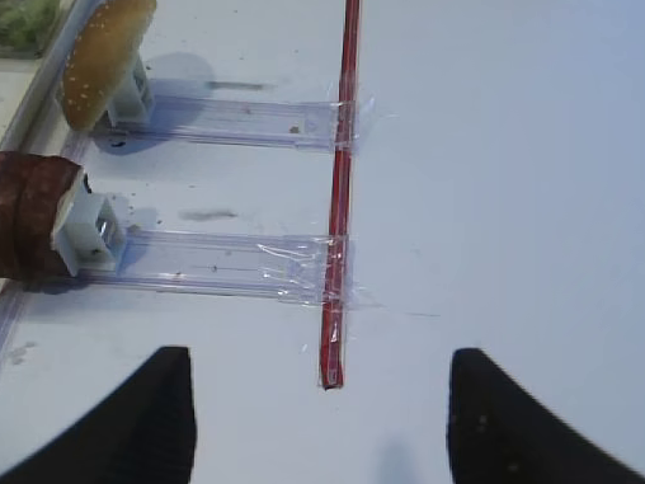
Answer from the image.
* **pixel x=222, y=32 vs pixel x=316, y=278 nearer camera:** pixel x=316, y=278
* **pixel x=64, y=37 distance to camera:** 0.42 meters
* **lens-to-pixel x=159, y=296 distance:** 0.33 meters
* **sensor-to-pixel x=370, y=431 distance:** 0.29 meters
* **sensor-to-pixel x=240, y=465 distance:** 0.28 meters
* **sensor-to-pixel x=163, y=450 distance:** 0.08 meters
